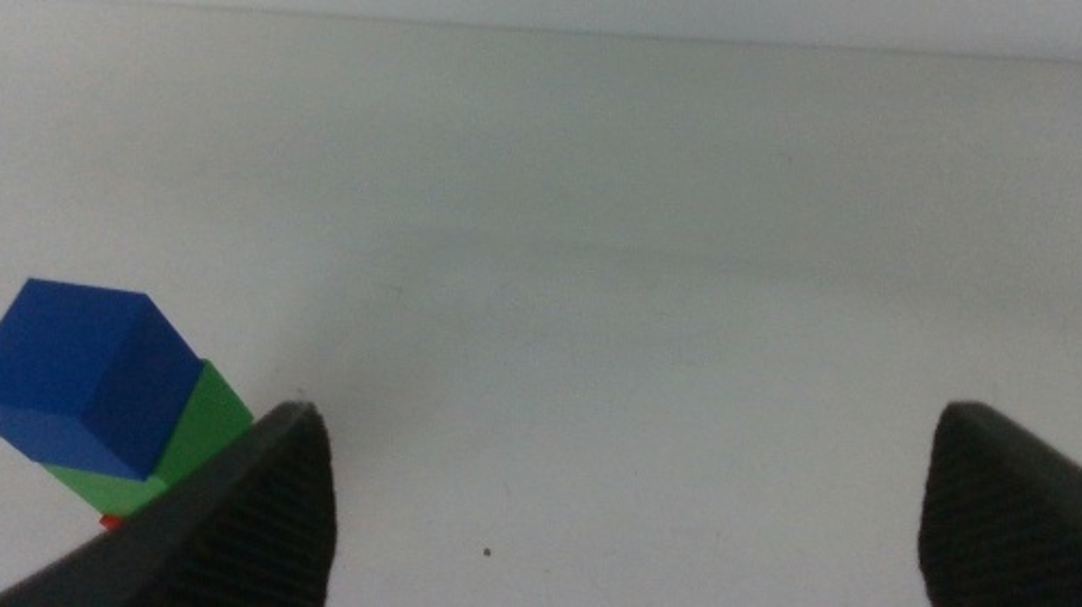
How wide does the hand have to open to take the blue cube seen at x=85, y=370?
(A) 2 inches
(B) 3 inches
B
